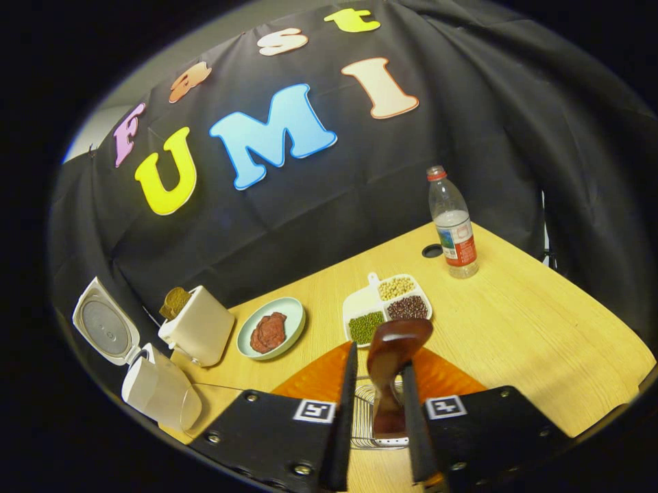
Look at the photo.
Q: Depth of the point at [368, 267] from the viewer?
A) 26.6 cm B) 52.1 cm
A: B
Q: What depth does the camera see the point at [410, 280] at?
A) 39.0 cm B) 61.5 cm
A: A
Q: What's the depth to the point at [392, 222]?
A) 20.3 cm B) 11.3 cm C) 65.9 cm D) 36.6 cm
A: C
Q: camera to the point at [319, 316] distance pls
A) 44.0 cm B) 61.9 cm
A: A
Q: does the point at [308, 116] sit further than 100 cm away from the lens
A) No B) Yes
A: A
